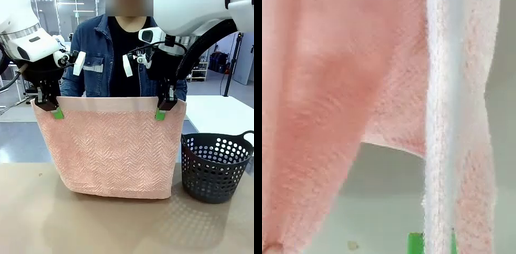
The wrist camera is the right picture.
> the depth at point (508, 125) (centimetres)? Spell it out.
Forty-nine centimetres
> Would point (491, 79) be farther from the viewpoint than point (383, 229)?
No
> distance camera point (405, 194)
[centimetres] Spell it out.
Fifty-six centimetres
